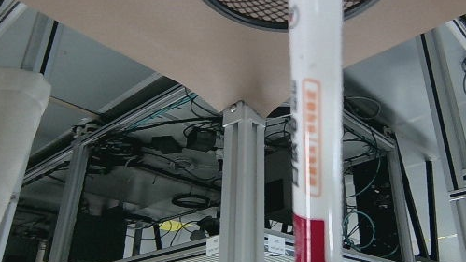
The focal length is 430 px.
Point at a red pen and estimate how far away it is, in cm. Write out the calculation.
Pixel: (315, 127)
Edge pixels: (292, 136), (342, 136)
Size in pixels = 342 - 292 = 50 px
Actual size: about 1.3 cm
Depth = focal length * actual size / size in pixels = 430 * 1.3 / 50 = 11.2 cm
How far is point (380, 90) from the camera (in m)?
2.110
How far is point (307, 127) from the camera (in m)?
0.115
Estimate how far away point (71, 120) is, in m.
2.123
